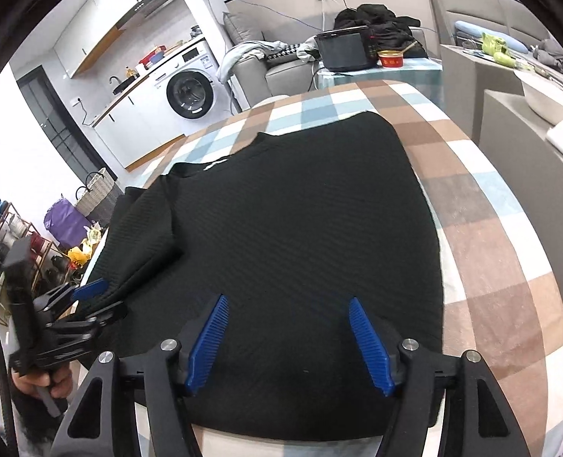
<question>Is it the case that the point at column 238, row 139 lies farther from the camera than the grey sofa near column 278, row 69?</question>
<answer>No.</answer>
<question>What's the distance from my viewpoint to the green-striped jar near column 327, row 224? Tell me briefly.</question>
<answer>The camera can't see the green-striped jar from here.</answer>
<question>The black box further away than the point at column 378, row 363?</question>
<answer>Yes.</answer>
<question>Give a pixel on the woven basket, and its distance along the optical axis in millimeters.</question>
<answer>column 97, row 193, 1289 mm</answer>
